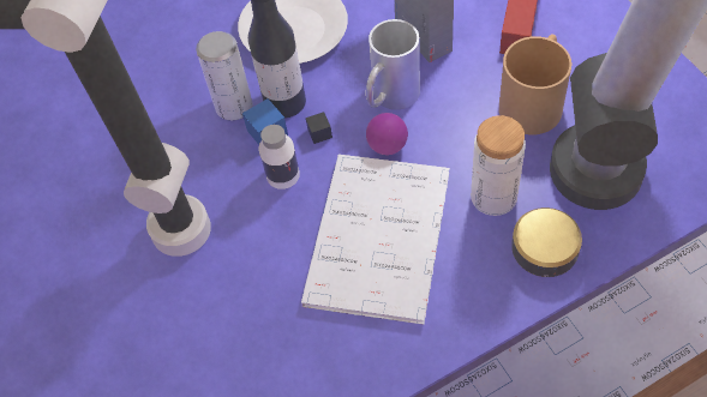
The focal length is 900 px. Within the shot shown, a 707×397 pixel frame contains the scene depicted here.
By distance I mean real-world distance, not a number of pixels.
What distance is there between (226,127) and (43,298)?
32.6 cm

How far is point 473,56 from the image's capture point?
1309 mm

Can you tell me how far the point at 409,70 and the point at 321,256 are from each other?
10.95 inches

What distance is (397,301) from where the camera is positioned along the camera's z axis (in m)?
1.098

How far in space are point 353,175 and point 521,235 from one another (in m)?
0.239

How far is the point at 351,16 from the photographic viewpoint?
1.368 m

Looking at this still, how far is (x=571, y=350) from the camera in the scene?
190.7 cm

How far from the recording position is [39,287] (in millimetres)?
1161

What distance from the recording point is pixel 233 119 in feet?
4.168

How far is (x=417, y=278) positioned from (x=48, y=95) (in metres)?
0.612

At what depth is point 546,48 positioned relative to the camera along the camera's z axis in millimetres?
1199

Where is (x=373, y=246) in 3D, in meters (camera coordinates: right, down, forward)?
(0.026, 0.060, 1.141)

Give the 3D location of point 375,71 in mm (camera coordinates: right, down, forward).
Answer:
(28, -167, 1182)

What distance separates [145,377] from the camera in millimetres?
1087
